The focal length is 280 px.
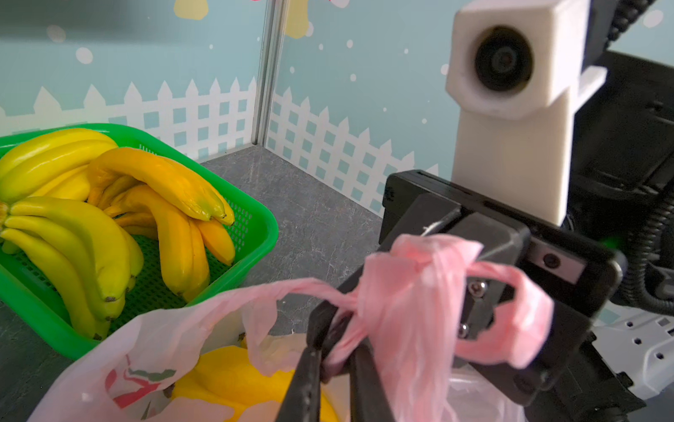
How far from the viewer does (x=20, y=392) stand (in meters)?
0.265

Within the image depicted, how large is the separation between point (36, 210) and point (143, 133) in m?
0.220

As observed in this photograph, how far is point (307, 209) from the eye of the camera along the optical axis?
64.0cm

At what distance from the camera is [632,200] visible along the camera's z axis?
0.147 meters

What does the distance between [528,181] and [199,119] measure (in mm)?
693

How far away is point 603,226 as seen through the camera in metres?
0.160

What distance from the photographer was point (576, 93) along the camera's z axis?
0.307 feet

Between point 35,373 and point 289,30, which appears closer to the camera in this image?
point 35,373

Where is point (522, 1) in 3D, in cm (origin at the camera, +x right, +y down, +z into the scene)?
(5.2, -5.5, 8.1)

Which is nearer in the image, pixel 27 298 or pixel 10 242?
pixel 27 298

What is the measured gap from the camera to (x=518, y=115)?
0.297ft

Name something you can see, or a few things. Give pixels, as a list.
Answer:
- twisted bag handle [403, 288]
- yellow banana [232, 380]

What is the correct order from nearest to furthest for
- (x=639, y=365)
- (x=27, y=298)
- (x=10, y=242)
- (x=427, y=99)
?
(x=27, y=298) → (x=639, y=365) → (x=10, y=242) → (x=427, y=99)

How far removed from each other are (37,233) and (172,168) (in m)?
0.157

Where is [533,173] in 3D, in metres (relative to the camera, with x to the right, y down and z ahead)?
(0.078, -0.014, 0.114)

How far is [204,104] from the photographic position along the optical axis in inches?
25.50

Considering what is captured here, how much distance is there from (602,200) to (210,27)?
676 millimetres

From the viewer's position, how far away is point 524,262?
11.8cm
